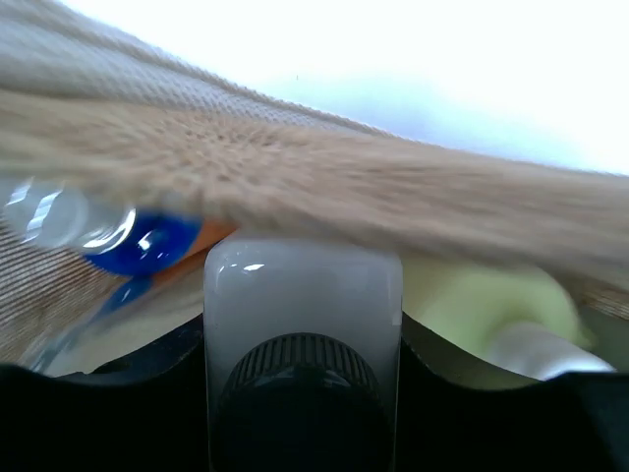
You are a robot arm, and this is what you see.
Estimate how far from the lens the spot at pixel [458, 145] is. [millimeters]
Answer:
275
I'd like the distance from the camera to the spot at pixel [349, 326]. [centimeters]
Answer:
8.7
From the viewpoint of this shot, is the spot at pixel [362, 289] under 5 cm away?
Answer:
nope
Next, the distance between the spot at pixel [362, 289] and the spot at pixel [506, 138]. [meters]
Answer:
0.240
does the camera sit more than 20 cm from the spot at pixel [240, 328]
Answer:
nope
